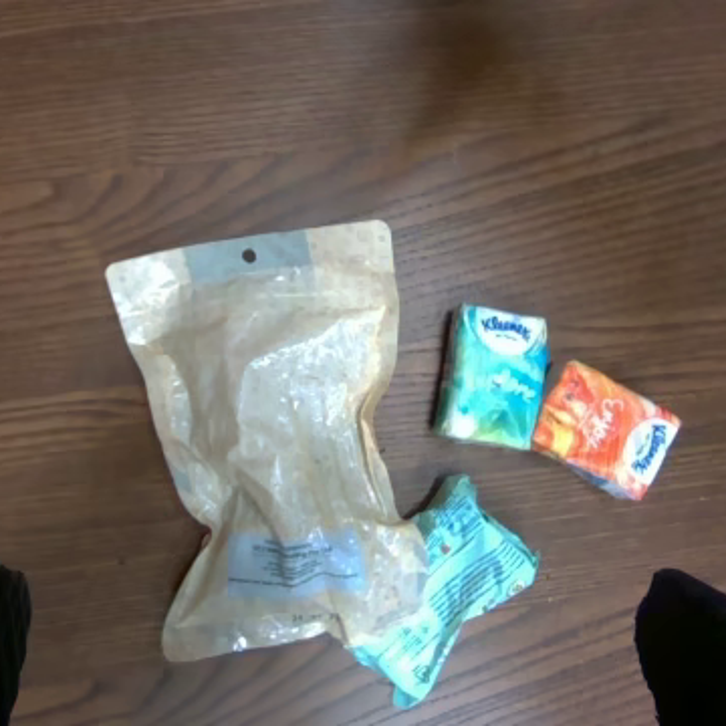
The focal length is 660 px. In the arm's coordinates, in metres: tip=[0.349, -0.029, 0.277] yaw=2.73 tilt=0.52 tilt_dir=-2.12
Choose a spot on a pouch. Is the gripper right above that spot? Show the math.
Pouch: pixel (275, 444)
Where the gripper would land: (286, 460)
Error right in the image: about -0.006 m
Error up in the image: about 0.008 m
Image right, in the arm's axes = (cos(yaw), sin(yaw)) = (cos(2.73), sin(2.73)) = (-0.916, 0.400)
Image up, in the arm's axes = (-sin(yaw), cos(yaw)) = (-0.400, -0.916)
Move = error right * image right + error up * image up = -0.006 * (-0.916, 0.400) + 0.008 * (-0.400, -0.916) = (0.002, -0.010) m
Goal = tip + move = (0.349, -0.029) + (0.002, -0.010) = (0.351, -0.039) m
Distance to move = sqrt(0.002^2 + (-0.010)^2) = 0.010 m
Lined up (within 0.02 m)? 0.010 < 0.02, so yes
